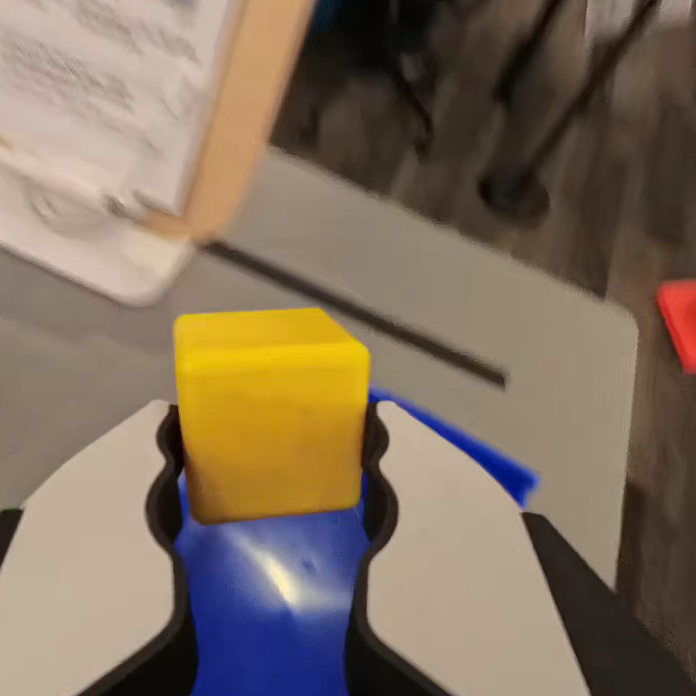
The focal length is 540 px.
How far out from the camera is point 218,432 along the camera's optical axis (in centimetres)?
11.2

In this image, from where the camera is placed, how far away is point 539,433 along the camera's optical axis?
541 mm

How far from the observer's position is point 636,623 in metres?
0.073

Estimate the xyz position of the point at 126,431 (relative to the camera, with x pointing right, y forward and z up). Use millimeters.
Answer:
(-46, 105, -18)

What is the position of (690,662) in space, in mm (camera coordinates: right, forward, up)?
(763, 1231, -727)

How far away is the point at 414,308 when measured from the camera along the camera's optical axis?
1.925ft

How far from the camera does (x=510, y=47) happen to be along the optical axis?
261.4 centimetres

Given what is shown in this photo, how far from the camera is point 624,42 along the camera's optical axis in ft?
5.481

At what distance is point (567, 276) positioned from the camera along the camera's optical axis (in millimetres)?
1879

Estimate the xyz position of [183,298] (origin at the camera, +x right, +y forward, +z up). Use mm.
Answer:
(-157, 503, 39)

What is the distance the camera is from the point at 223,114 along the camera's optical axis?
0.365 metres

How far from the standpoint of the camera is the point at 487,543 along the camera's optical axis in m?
0.085
